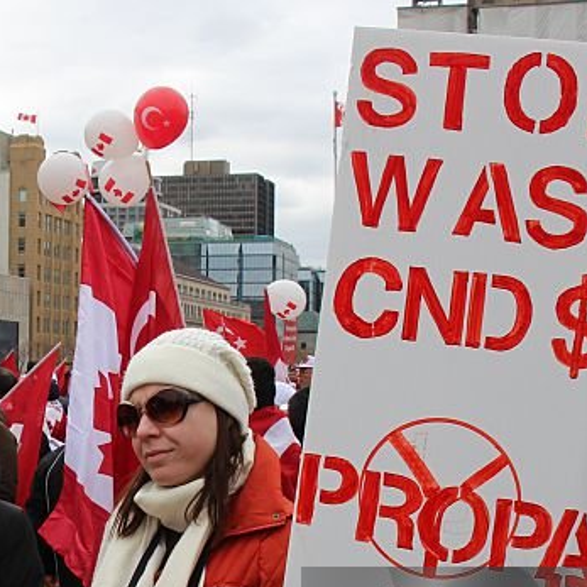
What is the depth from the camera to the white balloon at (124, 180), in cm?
794.1
